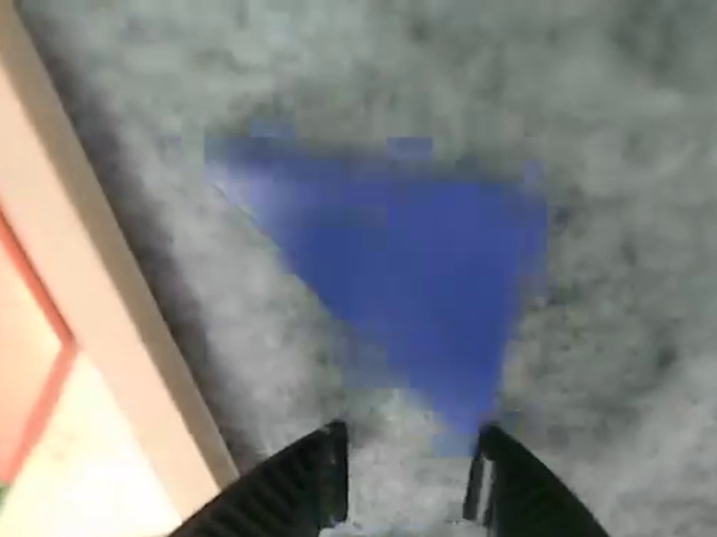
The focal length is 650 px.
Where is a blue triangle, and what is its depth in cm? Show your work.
Position in the image: (420, 256)
Edge pixels: (325, 305), (458, 175)
Size in the image = √((458 - 325)² + (305 - 175)²) = 186 px
Real size ≈ 3.0 cm
Depth = focal length × real size / size in the image = 650 × 3.0 / 186 = 10.5 cm
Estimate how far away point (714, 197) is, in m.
0.091
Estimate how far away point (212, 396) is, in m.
0.117
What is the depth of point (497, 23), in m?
0.079
